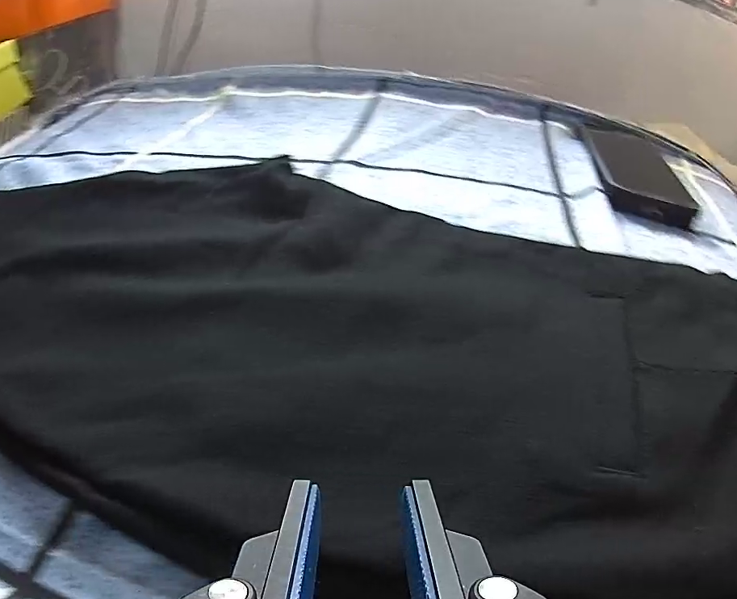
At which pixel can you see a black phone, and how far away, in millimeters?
[642,178], 341 millimeters

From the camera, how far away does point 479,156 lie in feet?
1.245

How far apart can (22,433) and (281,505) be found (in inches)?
4.30

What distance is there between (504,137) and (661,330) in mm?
275

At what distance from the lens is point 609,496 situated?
13.0 cm

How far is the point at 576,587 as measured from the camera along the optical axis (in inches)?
4.26

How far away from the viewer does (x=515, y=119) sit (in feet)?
1.463

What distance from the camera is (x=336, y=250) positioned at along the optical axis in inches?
9.78

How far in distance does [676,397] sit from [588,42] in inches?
24.01

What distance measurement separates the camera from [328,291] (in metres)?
0.216

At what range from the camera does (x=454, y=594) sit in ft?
0.232

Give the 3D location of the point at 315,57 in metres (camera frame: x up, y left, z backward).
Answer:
(0.369, 0.077, -0.691)

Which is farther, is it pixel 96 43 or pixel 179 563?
pixel 96 43

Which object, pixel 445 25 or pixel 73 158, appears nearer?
pixel 73 158

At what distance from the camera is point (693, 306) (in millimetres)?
195

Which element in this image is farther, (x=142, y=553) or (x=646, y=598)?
(x=142, y=553)

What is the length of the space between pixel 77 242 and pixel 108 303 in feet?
0.230

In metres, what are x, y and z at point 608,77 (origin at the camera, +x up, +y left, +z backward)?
(0.323, -0.334, -0.596)
